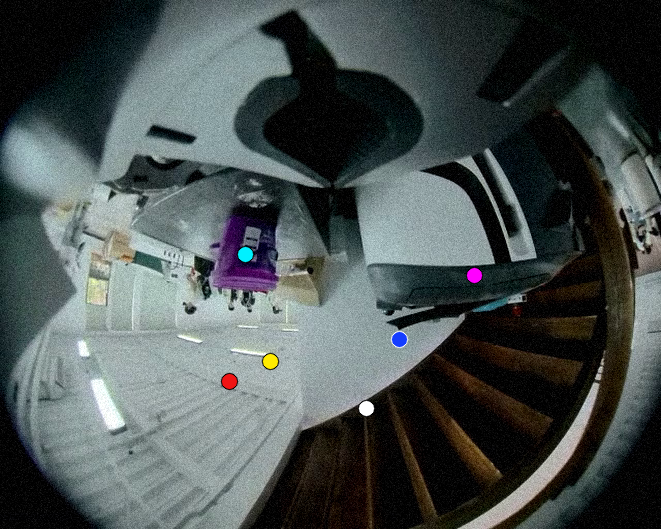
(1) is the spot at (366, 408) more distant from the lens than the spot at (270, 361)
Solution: No.
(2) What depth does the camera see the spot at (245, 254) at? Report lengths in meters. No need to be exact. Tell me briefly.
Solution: 0.3 metres or so.
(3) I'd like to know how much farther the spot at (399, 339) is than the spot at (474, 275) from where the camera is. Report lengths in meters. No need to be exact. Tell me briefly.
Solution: Something like 1.1 metres.
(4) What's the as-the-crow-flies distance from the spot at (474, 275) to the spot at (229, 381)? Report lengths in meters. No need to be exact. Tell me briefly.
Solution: Somewhere around 3.4 metres.
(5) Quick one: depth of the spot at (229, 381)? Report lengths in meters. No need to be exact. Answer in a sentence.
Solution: The camera is 2.0 metres from the spot at (229, 381).
